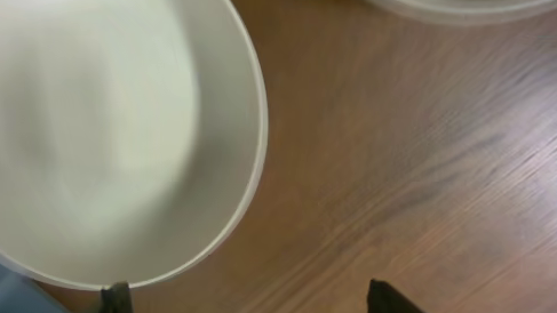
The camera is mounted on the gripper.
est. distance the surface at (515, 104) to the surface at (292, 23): 13.8 cm
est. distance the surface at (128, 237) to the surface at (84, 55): 12.3 cm
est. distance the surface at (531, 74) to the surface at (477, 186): 7.0 cm
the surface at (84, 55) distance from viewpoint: 21.8 cm
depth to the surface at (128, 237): 24.7 cm
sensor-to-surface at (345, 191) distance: 24.1 cm
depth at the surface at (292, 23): 21.7 cm
